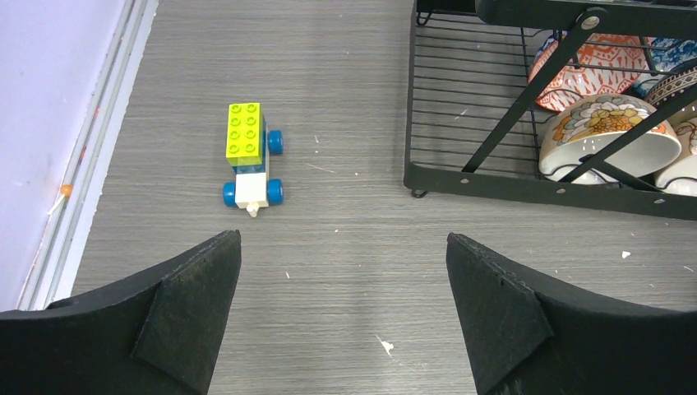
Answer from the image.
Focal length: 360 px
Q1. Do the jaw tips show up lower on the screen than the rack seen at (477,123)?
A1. Yes.

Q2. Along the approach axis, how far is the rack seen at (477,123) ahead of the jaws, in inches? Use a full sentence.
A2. The gripper's remaining advance to be level with the rack seen at (477,123) is 10.9in.

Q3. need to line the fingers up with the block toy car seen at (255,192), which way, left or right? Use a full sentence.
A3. With the gripper as reference, the block toy car seen at (255,192) sits to the left.

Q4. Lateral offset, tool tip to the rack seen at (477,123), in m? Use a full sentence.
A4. Seen from the wrist camera, the rack seen at (477,123) is offset from the fingertips by 0.165m to the right.

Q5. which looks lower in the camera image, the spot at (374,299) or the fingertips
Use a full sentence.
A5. In the camera image, the spot at (374,299) appears lower than the fingertips.

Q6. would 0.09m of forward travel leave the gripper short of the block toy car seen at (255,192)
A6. yes

